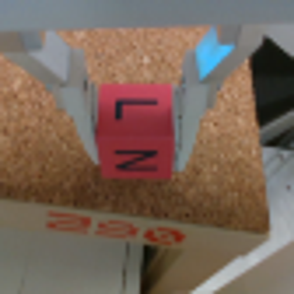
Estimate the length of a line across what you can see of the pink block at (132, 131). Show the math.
Real size ≈ 3.9 cm
Endpoints: (96, 131), (173, 131)
Apparent size = 173 - 96 = 77 px
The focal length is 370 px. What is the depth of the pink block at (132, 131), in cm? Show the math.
Distance from the camera = focal length * real size / apparent size = 370 * 3.9 / 77 = 18.7 cm
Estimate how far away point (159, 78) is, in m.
0.255
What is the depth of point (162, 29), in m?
0.282
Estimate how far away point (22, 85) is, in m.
0.227
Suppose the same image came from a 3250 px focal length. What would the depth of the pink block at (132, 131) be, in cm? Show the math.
Distance from the camera = focal length * real size / apparent size = 3250 * 3.9 / 77 = 164.6 cm
